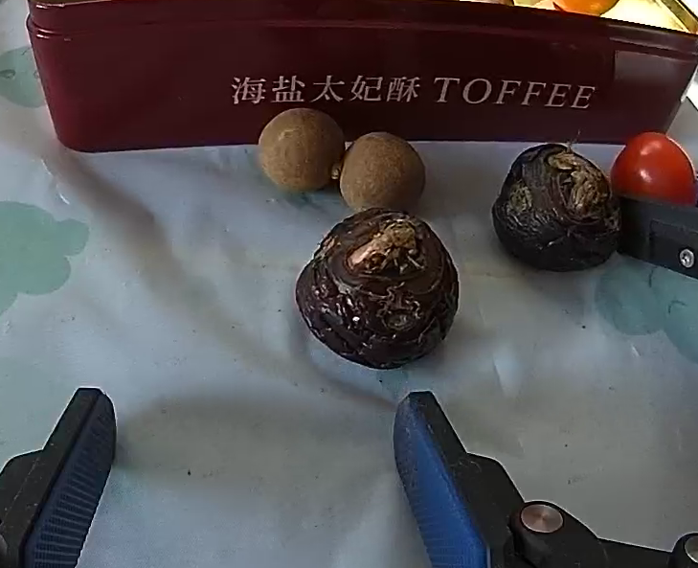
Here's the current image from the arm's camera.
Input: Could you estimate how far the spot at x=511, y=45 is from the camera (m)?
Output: 0.163m.
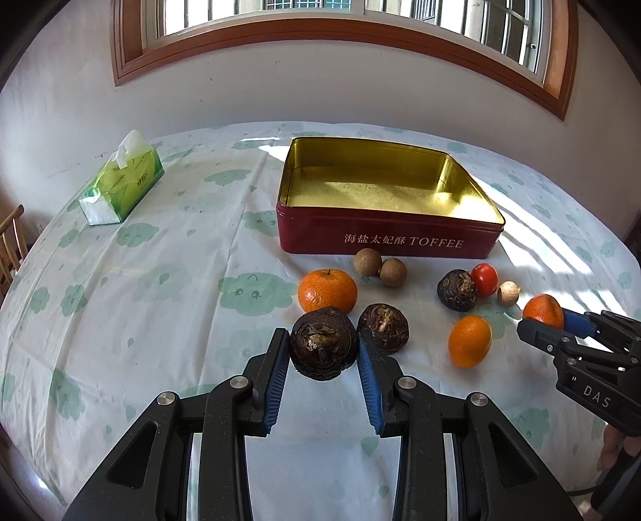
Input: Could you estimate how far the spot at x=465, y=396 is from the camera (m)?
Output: 0.144m.
